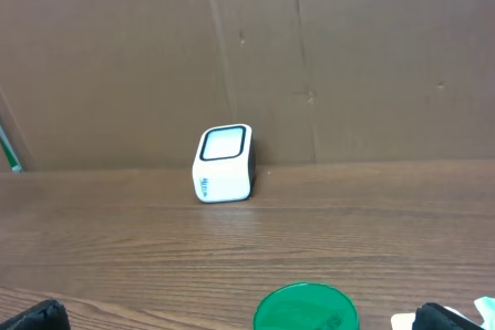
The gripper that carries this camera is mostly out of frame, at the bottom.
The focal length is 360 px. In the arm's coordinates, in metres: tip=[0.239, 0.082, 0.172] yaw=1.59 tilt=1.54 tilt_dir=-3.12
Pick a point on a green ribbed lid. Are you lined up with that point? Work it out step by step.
Green ribbed lid: at (307, 323)
Where the gripper would land, going straight down: below the image
Error right in the image ≈ 0.020 m
Error up in the image ≈ 0.090 m
Image right, in the arm's axes = (cos(yaw), sin(yaw)) = (cos(1.59), sin(1.59)) = (-0.019, 1.000)
Image up, in the arm's axes = (-sin(yaw), cos(yaw)) = (-1.000, -0.019)
Move = error right × image right + error up × image up = 0.020 × (-0.019, 1.000) + 0.090 × (-1.000, -0.019) = (-0.090, 0.018) m
Goal = tip + move = (0.239, 0.082) + (-0.090, 0.018) = (0.149, 0.100) m
Length of the move = √((-0.090)² + 0.018²) = 0.092 m
Lined up (within 0.02 m)? 0.092 ≥ 0.02, so no
